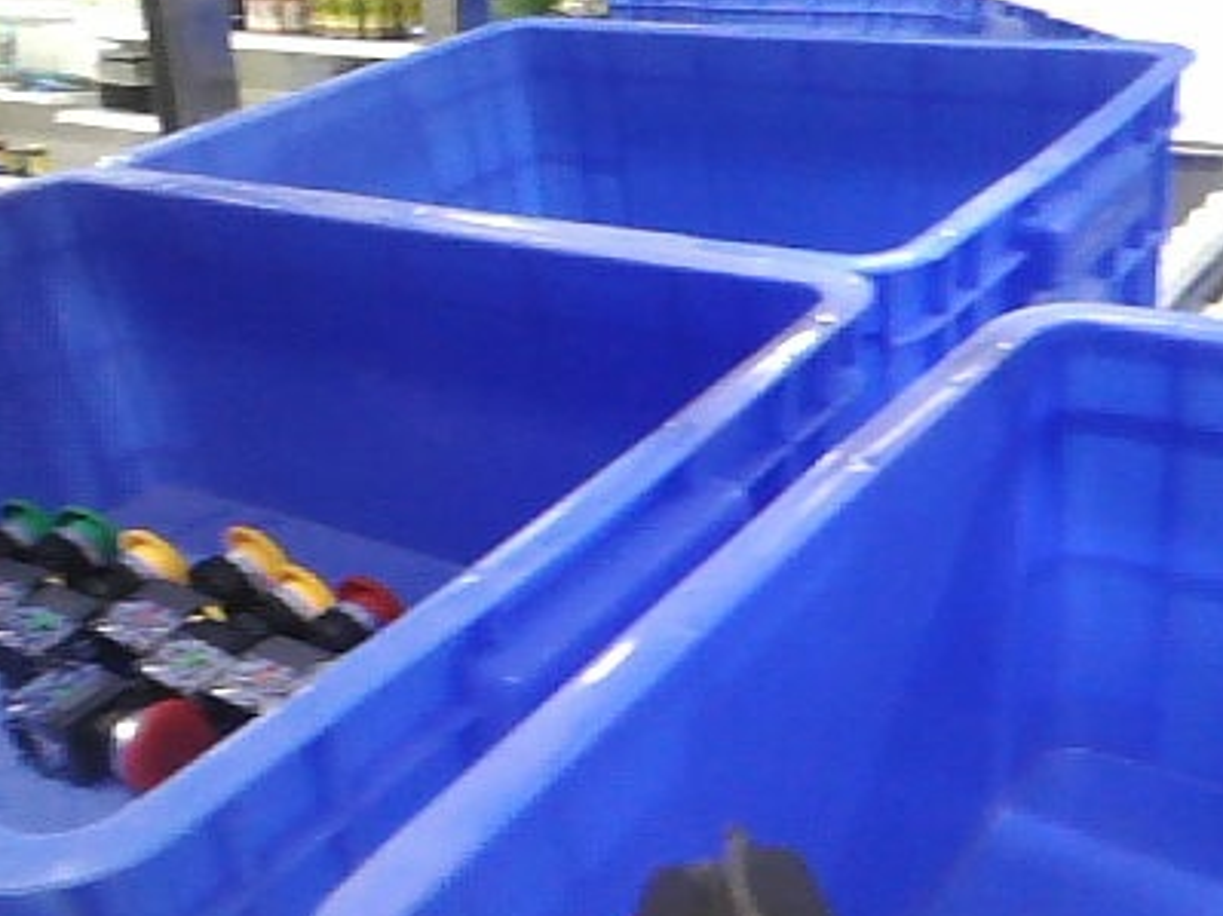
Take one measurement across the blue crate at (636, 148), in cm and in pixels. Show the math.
True span ≈ 48.9 cm
Opposite edges: (133, 165), (1164, 210)
Span in the image = √((1164 - 133)² + (210 - 165)²) = 1032 px
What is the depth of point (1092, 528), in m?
0.478
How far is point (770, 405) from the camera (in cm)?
44.1
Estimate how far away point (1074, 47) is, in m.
0.735
